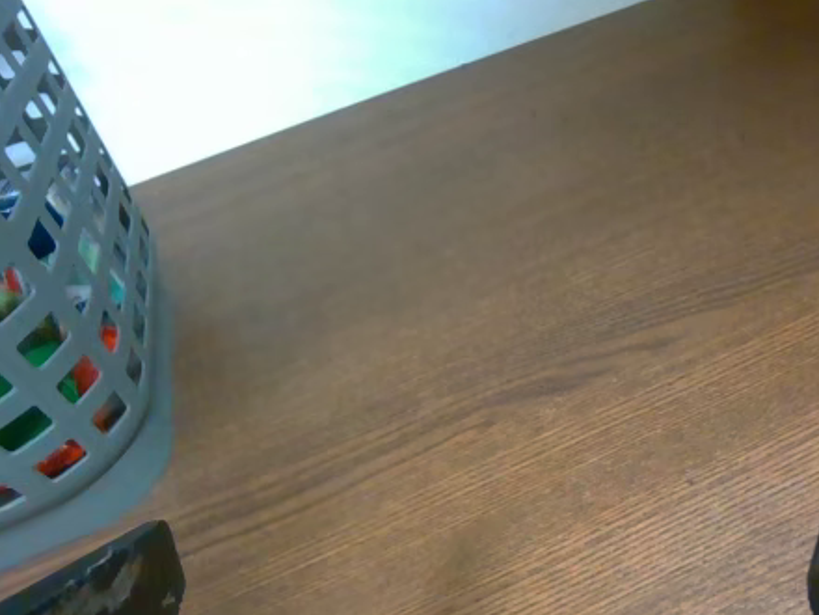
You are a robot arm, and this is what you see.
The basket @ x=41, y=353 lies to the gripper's left.
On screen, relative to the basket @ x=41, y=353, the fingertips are lower.
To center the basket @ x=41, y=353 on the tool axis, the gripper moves 18.0 cm to the left and 3.3 cm down.
